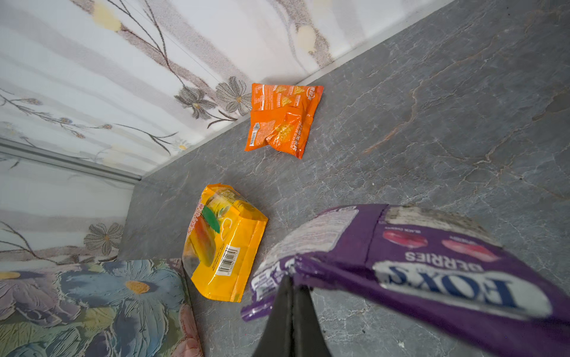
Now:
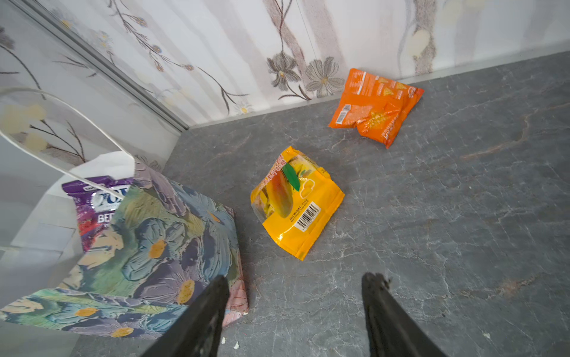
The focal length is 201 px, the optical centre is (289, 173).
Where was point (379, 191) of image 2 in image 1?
[298, 208]
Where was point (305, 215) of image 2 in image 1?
[224, 260]
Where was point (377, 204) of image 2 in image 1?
[298, 222]
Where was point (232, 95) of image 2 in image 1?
[163, 137]
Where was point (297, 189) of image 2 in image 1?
[217, 231]
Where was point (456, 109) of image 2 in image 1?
[354, 99]
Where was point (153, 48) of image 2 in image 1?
[62, 120]
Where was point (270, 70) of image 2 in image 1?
[184, 106]
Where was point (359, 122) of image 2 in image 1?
[268, 139]
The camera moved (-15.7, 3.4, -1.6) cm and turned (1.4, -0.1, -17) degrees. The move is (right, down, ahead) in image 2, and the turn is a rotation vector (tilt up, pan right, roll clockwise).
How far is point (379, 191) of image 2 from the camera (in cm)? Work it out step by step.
Match in image 1: (298, 208)
Lens distortion: small
With the camera's turn undone = (298, 208) rotated by (-1.4, 0.1, 17) degrees = (287, 214)
Parallax in x = 287 - 379 = -92 px
Pixels from centre = 287 - 289 = -2 px
Depth = (focal length · move right - pixels from centre · move ahead) / parallax = (201 · (-15.7) - (-2) · (-1.6)) / (-92) = (-3155.7 - 3.2) / (-92) = -3158.9 / (-92) = 34.3 cm
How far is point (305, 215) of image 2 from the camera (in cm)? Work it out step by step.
Match in image 1: (224, 260)
Lens distortion: small, but non-square pixels can throw off triangulation
Depth ≈ 31.9 cm
